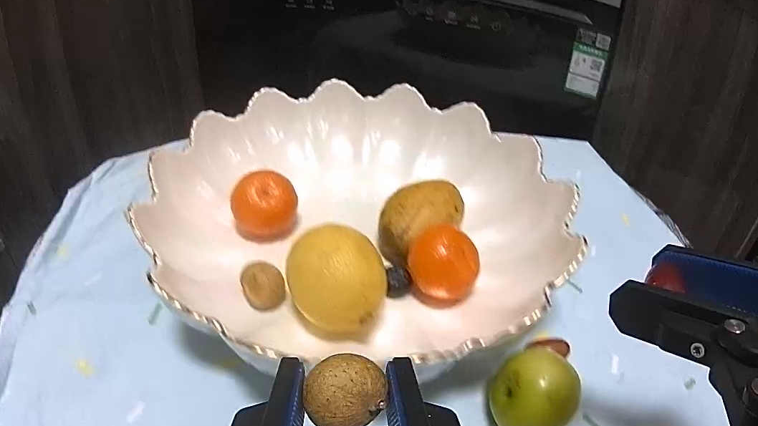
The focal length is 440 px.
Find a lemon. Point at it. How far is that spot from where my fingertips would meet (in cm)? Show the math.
Where the fingertips would meet: pixel (343, 373), depth: about 13.1 cm
Lemon: pixel (336, 277), depth: about 22.3 cm
Forward = object depth - fingertip depth = 22.3 - 13.1 = 9.2 cm
Right of the fingertips: about -0.4 cm
Down from the fingertips: about -2.5 cm
Straight-line distance = sqrt(forward^2 + right^2 + down^2) = sqrt(9.2^2 + (-0.4)^2 + (-2.5)^2) = 9.5 cm
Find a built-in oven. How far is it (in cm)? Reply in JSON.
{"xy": [408, 23], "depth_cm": 49.1}
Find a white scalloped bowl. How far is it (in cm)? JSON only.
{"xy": [349, 145], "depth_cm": 36.9}
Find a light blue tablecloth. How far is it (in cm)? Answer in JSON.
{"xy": [99, 403], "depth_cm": 21.3}
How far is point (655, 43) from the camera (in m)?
0.379
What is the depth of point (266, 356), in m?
0.169
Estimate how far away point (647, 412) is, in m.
0.211
